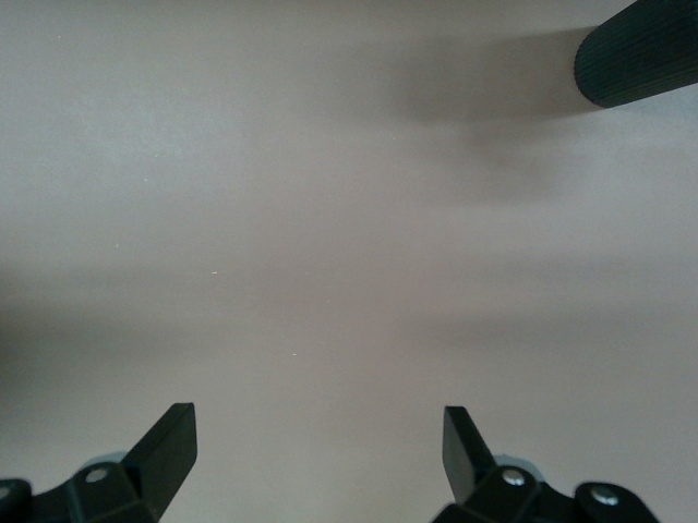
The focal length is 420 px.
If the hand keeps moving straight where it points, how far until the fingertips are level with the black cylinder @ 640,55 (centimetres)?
24.0 cm.

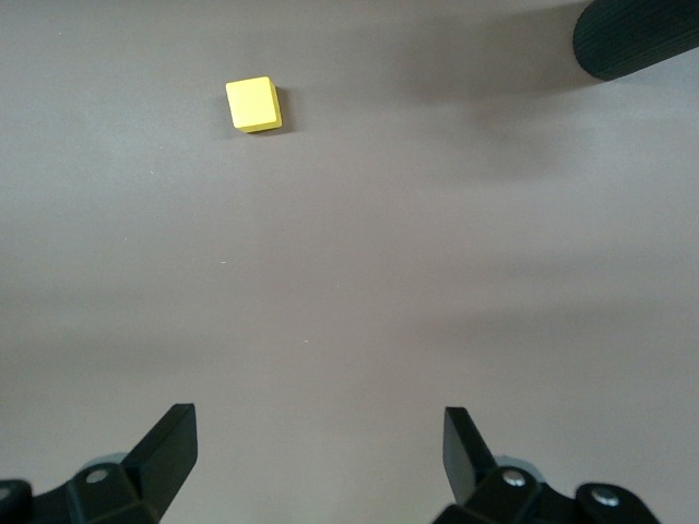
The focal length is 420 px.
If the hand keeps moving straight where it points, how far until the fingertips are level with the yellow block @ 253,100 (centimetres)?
33.3 cm.

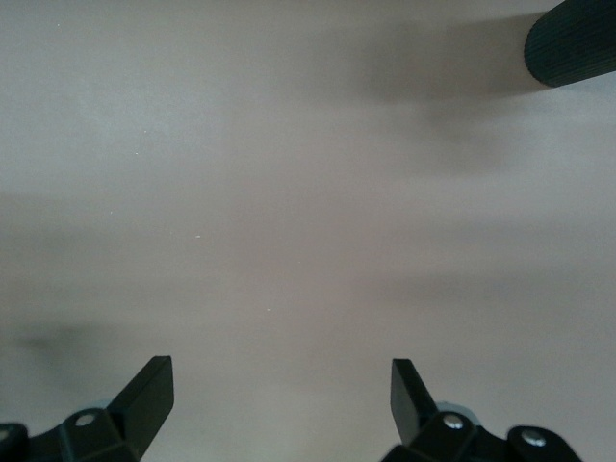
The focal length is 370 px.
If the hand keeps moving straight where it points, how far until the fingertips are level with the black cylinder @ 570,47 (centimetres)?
25.5 cm.

